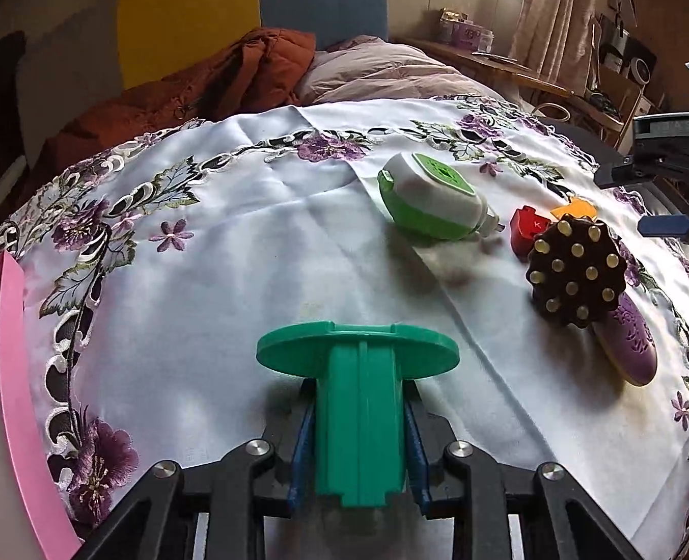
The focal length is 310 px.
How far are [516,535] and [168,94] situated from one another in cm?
75.0

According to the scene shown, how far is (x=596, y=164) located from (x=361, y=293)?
0.46 metres

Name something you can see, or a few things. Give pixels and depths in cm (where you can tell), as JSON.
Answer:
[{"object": "red block", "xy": [526, 231], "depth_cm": 18.6}, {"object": "dark brown studded massager", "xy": [577, 274], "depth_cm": 13.0}, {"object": "pink-edged tray", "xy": [14, 389]}, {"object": "white embroidered cloth", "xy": [243, 276], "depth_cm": 16.0}]

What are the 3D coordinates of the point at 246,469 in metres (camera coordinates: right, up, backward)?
(-0.025, -0.046, -0.064)

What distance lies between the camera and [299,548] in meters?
0.08

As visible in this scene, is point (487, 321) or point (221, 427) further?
point (487, 321)

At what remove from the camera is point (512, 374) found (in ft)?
0.42

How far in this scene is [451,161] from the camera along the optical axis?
267 mm

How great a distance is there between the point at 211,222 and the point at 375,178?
4.79 inches

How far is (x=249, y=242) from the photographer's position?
0.18 metres

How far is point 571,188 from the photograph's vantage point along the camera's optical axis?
0.27 meters

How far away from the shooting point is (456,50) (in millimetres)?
821

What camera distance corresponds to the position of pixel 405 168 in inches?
6.29

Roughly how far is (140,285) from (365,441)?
14.4 cm

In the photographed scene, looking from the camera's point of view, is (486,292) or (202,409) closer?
(202,409)

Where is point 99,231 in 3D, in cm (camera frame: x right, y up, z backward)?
(-19.3, 4.3, -18.8)

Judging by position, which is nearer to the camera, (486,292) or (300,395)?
(300,395)

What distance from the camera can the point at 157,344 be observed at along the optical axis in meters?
0.13
